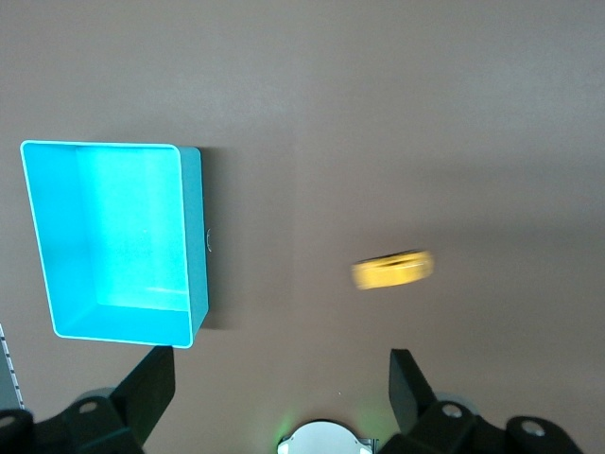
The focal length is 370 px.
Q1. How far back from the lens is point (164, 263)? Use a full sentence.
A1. The z-distance from the camera to point (164, 263) is 66.2 centimetres.

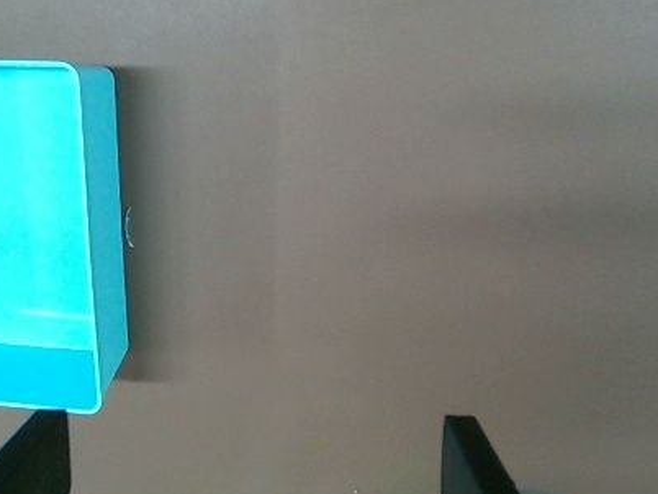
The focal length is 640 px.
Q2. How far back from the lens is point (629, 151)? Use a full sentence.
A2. The z-distance from the camera to point (629, 151) is 58.9 centimetres.

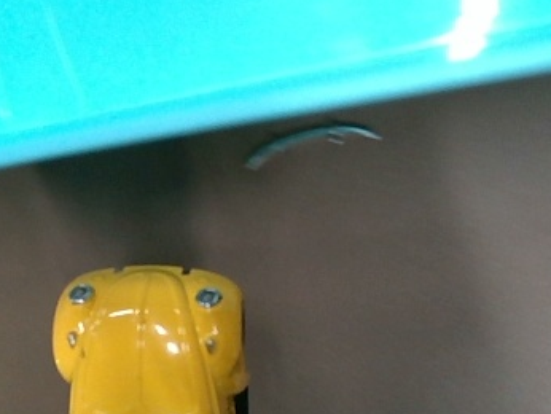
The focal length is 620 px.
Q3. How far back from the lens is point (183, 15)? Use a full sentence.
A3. The z-distance from the camera to point (183, 15) is 20.8 centimetres.

